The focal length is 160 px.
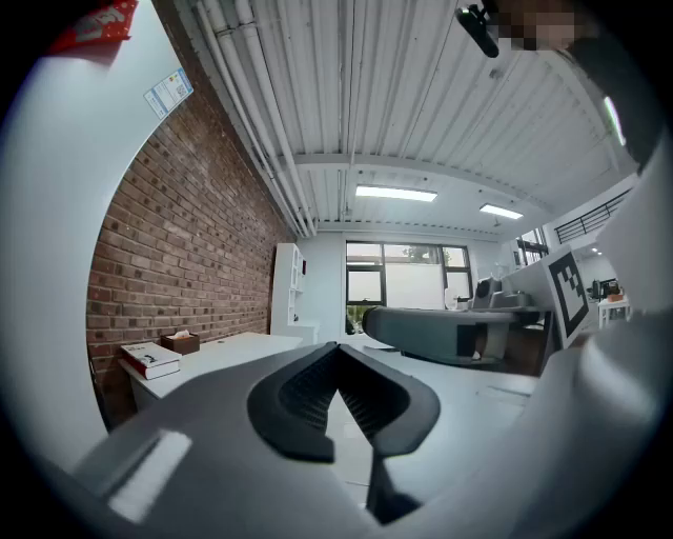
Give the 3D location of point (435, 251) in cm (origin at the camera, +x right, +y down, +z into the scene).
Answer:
(279.7, -47.4, 405.0)

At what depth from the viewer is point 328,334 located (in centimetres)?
310.7

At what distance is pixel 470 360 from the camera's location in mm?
73

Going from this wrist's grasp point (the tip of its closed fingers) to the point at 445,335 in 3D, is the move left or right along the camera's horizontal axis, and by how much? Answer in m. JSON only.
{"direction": "right", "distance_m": 0.060}

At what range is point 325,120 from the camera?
1392 mm

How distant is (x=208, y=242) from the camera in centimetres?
100.8

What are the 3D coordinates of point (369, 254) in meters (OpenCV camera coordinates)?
(0.833, -0.346, 3.972)

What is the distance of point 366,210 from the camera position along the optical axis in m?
3.294

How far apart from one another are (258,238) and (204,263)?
2.927 feet

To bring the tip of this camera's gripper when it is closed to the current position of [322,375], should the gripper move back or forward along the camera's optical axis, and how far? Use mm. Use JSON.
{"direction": "back", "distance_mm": 25}

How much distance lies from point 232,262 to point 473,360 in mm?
1656

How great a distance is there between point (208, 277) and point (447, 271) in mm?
4963

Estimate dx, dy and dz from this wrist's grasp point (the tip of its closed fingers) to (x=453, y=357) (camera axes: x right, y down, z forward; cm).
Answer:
(6.5, 0.3, -3.2)

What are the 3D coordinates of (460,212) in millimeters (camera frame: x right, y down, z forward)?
(2874, -1302, 3048)

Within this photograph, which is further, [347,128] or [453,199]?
[453,199]

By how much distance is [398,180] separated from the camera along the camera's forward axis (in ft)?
7.688

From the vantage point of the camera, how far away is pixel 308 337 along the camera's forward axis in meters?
2.024

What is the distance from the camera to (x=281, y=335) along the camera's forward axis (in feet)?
6.570

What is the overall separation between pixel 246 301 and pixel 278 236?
1231 mm

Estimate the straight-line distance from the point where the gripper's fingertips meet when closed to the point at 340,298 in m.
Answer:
3.298

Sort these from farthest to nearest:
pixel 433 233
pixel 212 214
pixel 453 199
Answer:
pixel 433 233, pixel 453 199, pixel 212 214

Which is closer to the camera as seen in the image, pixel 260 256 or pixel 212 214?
pixel 212 214

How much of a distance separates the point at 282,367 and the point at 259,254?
203.2 cm

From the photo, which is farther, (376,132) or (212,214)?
(376,132)

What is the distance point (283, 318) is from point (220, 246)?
127.2cm

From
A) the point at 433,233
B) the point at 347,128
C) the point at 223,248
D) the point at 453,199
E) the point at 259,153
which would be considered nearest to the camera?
the point at 223,248

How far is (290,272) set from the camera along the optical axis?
2.195 meters
